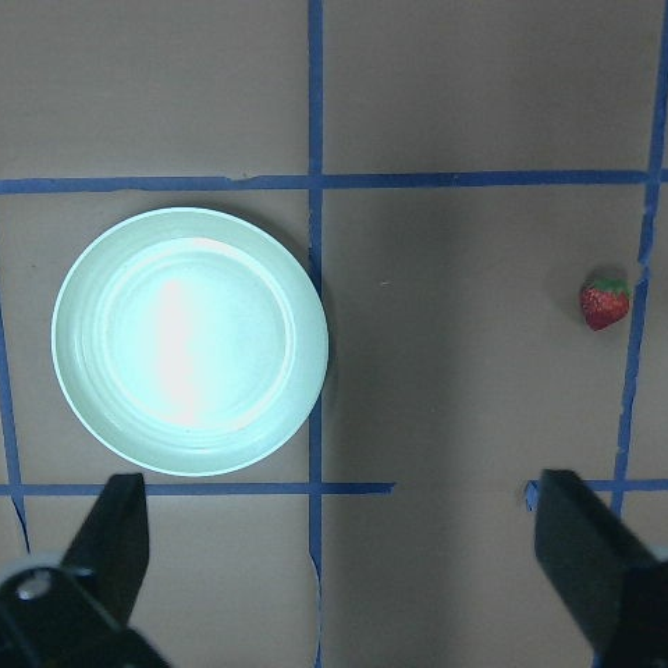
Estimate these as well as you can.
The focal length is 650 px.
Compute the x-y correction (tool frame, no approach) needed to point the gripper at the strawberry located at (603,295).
19.5 cm to the right and 0.3 cm up should do it.
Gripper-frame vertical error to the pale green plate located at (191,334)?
For the arm to point straight at the pale green plate located at (191,334), its up/down shift in the gripper's own frame is 3.0 cm down.
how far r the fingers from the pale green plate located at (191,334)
Distance is 33.1 cm.
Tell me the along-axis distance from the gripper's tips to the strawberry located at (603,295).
30.1 cm along the approach axis.
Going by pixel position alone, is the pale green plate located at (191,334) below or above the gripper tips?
The pale green plate located at (191,334) appears above the gripper tips in the photo.
